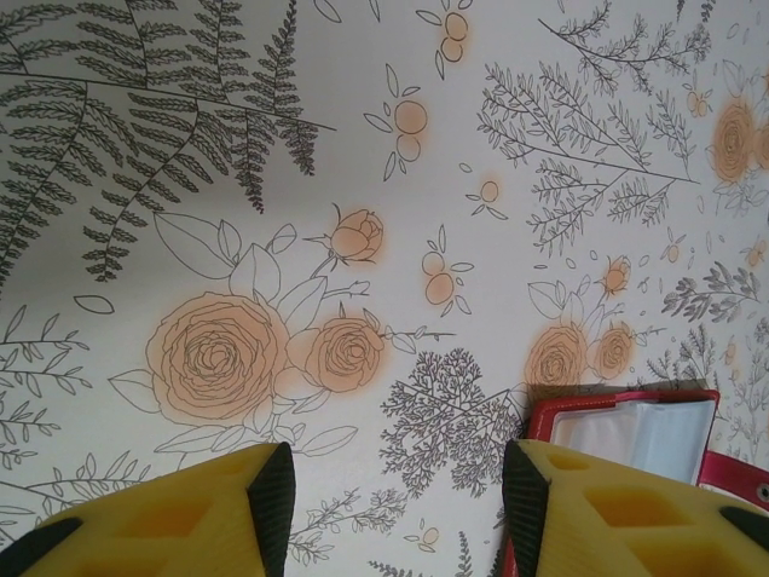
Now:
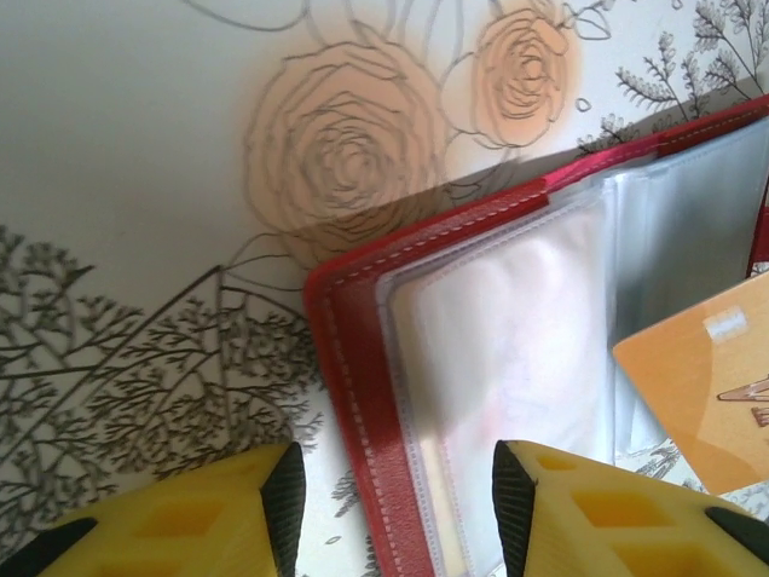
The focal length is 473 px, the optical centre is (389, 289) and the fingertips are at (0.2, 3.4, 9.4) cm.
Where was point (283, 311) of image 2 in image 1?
[517, 414]
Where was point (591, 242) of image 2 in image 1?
[629, 430]
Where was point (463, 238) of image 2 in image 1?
[585, 409]
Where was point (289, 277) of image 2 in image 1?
[524, 401]
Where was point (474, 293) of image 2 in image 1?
[585, 433]
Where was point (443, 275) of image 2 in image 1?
[576, 421]
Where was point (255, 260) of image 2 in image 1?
[517, 391]
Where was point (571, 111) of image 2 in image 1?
[627, 371]
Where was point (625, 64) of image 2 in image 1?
[651, 358]
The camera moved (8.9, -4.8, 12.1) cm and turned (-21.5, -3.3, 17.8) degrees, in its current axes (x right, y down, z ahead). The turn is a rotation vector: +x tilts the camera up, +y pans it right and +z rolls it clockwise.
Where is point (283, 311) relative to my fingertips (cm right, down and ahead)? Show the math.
Match in image 1: (517, 414)
Lens distortion: small
Without the rotation = (517, 414) rotated by (21.5, 3.3, -17.8) degrees = (550, 187)
Parallax in x = 550 − 283 = 267 px
Pixels from centre = 550 − 389 = 161 px
Depth = (focal length × move right − pixels from centre × move ahead) ÷ parallax = (473 × 8.9 − 161 × 12.1) ÷ 267 = (4209.7 − 1948.1) ÷ 267 = 2261.6 ÷ 267 = 8.5 cm
Right of the camera = (x − centre x) × depth ÷ focal length = (283 − 389) × 8.5 ÷ 473 = -1.9 cm
Down from the camera = (y − centre y) × depth ÷ focal length = (311 − 289) × 8.5 ÷ 473 = 0.4 cm
From the fingertips = (right, down, depth) − fingertips = (-1.9, 0.4, 8.5) − (0.2, 3.4, 9.4) = (-2.1, -3.0, -0.9) cm
Between the fingers? no
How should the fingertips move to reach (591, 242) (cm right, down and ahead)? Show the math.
Match in image 1: (629, 430)
Lens distortion: small
Without the rotation = (629, 430) rotated by (21.5, 3.3, -17.8) degrees = (666, 167)
Parallax in x = 666 − 591 = 75 px
Pixels from centre = 666 − 389 = 277 px
Depth = (focal length × move right − pixels from centre × move ahead) ÷ parallax = (473 × 8.9 − 277 × 12.1) ÷ 75 = (4209.7 − 3351.7) ÷ 75 = 858 ÷ 75 = 11.4 cm
Right of the camera = (x − centre x) × depth ÷ focal length = (591 − 389) × 11.4 ÷ 473 = 4.9 cm
Down from the camera = (y − centre y) × depth ÷ focal length = (242 − 289) × 11.4 ÷ 473 = -1.1 cm
From the fingertips = (right, down, depth) − fingertips = (4.9, -1.1, 11.4) − (0.2, 3.4, 9.4) = (4.7, -4.5, 2.0) cm
Between the fingers? no
